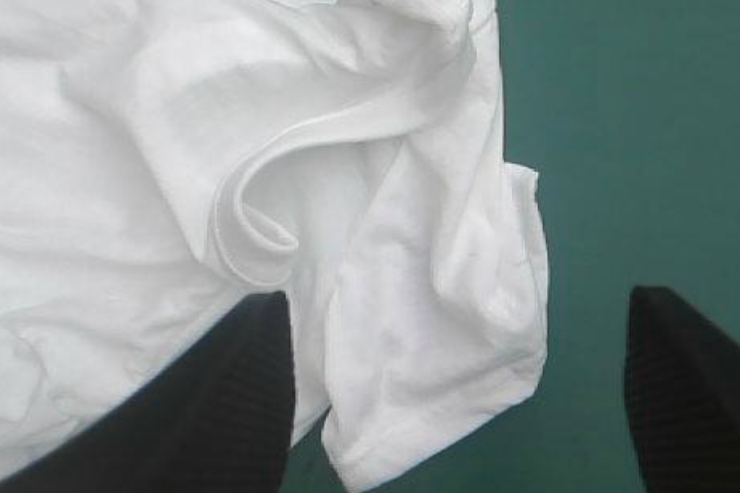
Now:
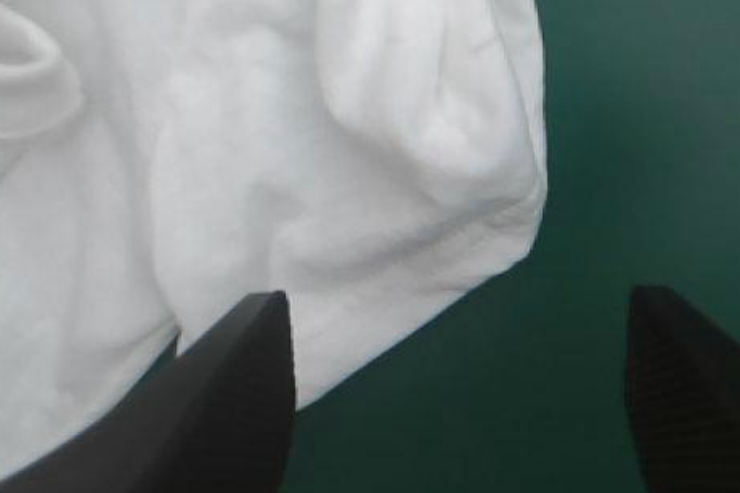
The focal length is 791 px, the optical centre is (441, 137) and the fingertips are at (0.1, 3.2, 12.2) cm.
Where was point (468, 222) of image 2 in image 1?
[503, 365]
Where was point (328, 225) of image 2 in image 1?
[421, 360]
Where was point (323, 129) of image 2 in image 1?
[423, 304]
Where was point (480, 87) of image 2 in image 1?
[518, 285]
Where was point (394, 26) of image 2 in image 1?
[474, 247]
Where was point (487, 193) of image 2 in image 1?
[518, 344]
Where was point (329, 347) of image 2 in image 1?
[409, 443]
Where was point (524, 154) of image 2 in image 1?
[538, 326]
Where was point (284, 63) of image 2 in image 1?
[406, 264]
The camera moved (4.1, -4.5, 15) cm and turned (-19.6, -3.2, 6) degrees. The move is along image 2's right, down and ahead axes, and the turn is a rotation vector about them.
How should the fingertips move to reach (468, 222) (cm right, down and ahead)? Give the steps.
Same point in image 1: (503, 365)
Lens distortion: small
Without the rotation = (503, 365) rotated by (19.6, 3.2, -6) degrees = (554, 80)
Shift in y = 80 - 222 = -142 px
Pixels from centre = 80 - 137 = -57 px
Depth = (focal length · move down - pixels from centre · move ahead) / shift = (791 · (-4.5) - (-57) · 15) / (-142) = (-3559.5 - (-855)) / (-142) = -2704.5 / (-142) = 19.0 cm
Right of the camera = (x - centre x) · depth / focal length = (468 - 441) · 19.0 / 791 = 0.6 cm
Down from the camera = (y - centre y) · depth / focal length = (222 - 137) · 19.0 / 791 = 2.0 cm
Offset = (right, down, depth) - fingertips = (0.6, 2.0, 19.0) - (0.1, 3.2, 12.2) = (0.5, -1.2, 6.8) cm
Would closing now pinch that exact spot? no
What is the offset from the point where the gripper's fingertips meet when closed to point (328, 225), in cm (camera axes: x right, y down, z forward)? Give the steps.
Same point in image 1: (421, 360)
Lens distortion: small
Without the rotation = (421, 360) rotated by (19.6, 3.2, -6) degrees = (474, 83)
Shift in x = 474 - 328 = 146 px
Pixels from centre = 474 - 441 = 33 px
Depth = (focal length · move right - pixels from centre · move ahead) / shift = (791 · 4.1 - 33 · 15) / 146 = (3243.1 - 495) / 146 = 2748.1 / 146 = 18.8 cm
Right of the camera = (x - centre x) · depth / focal length = (328 - 441) · 18.8 / 791 = -2.7 cm
Down from the camera = (y - centre y) · depth / focal length = (225 - 137) · 18.8 / 791 = 2.1 cm
Offset = (right, down, depth) - fingertips = (-2.7, 2.1, 18.8) - (0.1, 3.2, 12.2) = (-2.8, -1.1, 6.6) cm
Would closing now pinch that exact spot? no
